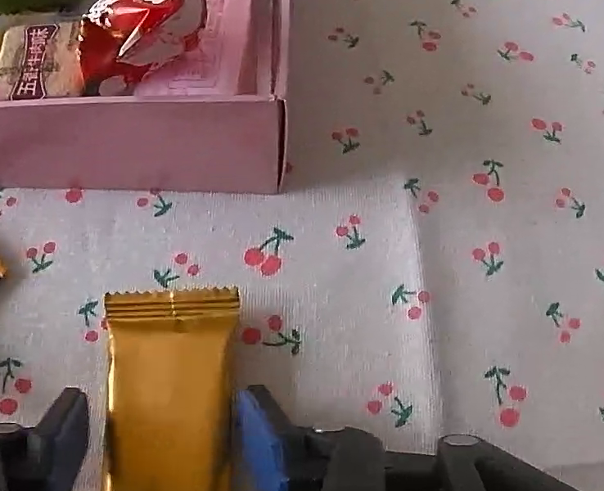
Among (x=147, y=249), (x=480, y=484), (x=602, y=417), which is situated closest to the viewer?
(x=480, y=484)

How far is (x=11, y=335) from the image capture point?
175 millimetres

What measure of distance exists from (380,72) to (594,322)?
126 mm

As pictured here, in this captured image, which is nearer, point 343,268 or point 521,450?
point 521,450

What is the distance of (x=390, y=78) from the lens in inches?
9.37

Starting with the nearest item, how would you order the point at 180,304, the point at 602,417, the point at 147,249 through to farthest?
the point at 180,304, the point at 602,417, the point at 147,249

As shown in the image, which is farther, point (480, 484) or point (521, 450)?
point (521, 450)

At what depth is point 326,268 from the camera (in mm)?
192

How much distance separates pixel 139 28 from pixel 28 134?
5.2cm

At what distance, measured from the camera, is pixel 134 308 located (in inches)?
5.73

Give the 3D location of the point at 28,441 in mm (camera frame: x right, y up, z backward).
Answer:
(-44, -33, -89)

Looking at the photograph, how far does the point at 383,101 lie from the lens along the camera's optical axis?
23.1 cm

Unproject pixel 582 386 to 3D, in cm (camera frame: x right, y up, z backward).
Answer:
(8.9, -4.2, -17.3)

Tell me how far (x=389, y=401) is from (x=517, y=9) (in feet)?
0.660

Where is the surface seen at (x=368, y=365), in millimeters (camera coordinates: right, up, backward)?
(20, -34, -176)

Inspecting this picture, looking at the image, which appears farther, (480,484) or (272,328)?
(272,328)

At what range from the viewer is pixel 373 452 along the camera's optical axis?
0.089 metres

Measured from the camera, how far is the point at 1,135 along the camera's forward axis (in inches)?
7.03

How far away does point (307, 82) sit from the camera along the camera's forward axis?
9.26 inches

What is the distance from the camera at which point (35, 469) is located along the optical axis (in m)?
0.085

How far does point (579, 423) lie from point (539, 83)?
141 millimetres

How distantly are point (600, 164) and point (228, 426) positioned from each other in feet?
0.570

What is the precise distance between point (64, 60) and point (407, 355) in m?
0.148
